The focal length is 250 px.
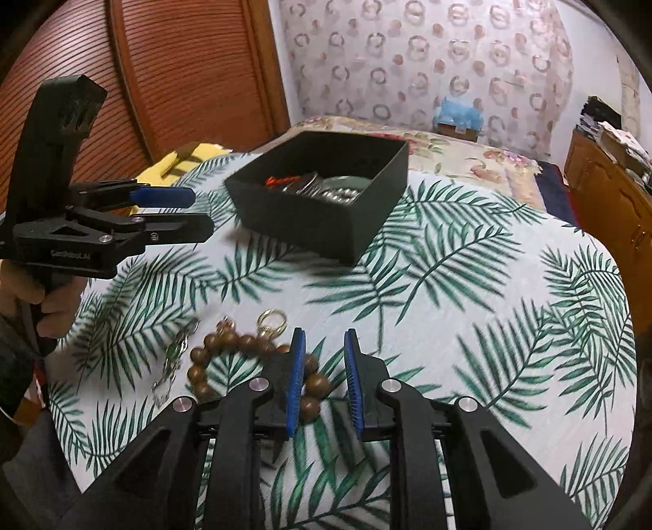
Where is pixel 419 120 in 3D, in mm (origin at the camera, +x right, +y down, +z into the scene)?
(745, -1221, 1608)

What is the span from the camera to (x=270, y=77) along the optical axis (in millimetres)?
1048

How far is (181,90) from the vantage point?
0.665 metres

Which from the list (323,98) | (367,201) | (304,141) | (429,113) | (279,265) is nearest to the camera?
(367,201)

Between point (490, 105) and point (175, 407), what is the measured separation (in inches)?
84.50

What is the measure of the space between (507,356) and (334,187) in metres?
0.202

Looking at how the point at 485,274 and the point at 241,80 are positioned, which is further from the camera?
the point at 241,80

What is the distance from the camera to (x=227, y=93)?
0.867 meters

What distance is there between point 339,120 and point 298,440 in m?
1.476

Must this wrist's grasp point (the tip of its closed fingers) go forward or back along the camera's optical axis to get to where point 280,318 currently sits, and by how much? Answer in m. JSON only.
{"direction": "forward", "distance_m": 0.040}

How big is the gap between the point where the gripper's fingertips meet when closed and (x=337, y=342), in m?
0.025

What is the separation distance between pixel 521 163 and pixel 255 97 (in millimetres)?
1382

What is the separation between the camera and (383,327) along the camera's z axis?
154 millimetres

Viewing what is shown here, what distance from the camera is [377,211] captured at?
19.1 centimetres

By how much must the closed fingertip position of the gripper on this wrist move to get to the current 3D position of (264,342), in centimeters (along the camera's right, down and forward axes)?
(-3.8, 0.5, 2.0)

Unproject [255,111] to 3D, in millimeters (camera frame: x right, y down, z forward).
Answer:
(-360, -850, 1064)

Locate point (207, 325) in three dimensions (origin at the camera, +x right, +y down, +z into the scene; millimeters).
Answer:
(-88, 38, 172)

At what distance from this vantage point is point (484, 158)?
0.887 metres

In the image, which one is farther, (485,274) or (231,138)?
(231,138)

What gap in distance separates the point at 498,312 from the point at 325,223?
0.138 meters

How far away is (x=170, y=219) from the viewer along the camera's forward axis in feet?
0.397

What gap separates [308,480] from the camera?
0.099 metres

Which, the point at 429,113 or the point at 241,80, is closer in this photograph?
the point at 241,80

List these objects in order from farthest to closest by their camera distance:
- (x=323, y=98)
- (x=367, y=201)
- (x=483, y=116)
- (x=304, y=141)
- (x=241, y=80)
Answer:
1. (x=323, y=98)
2. (x=483, y=116)
3. (x=241, y=80)
4. (x=304, y=141)
5. (x=367, y=201)

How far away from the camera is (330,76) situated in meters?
1.598

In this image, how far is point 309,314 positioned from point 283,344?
28 mm

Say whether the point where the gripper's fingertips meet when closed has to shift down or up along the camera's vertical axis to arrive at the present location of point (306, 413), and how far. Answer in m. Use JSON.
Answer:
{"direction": "down", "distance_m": 0.036}
